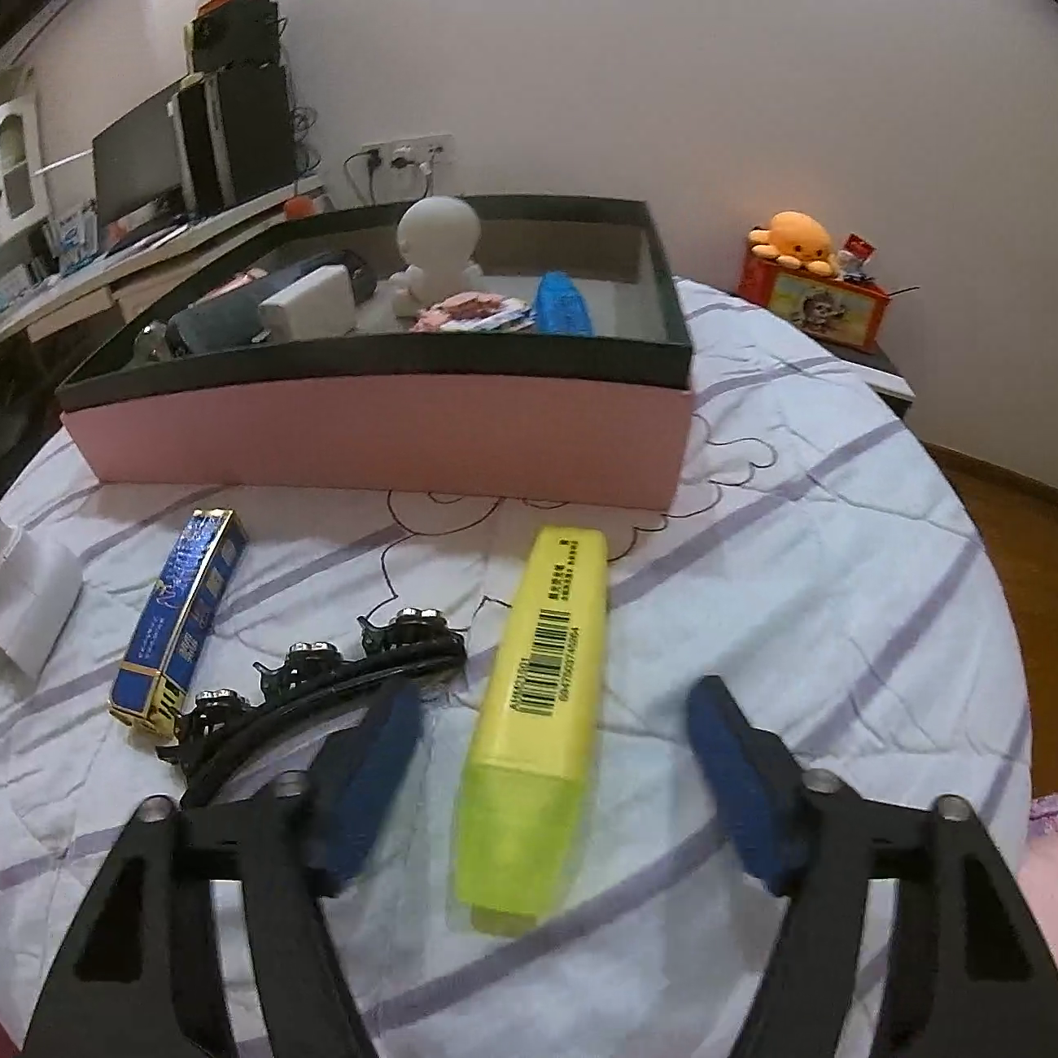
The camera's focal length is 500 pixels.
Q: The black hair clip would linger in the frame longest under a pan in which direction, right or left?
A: left
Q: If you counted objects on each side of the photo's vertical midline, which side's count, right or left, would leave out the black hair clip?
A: right
